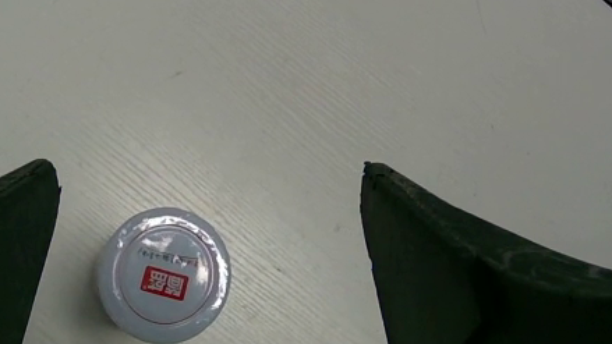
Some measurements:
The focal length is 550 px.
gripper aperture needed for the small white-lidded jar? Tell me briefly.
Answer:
About 6.0 cm, judging by the image.
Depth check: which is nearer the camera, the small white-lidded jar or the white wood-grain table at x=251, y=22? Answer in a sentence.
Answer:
The small white-lidded jar is closest.
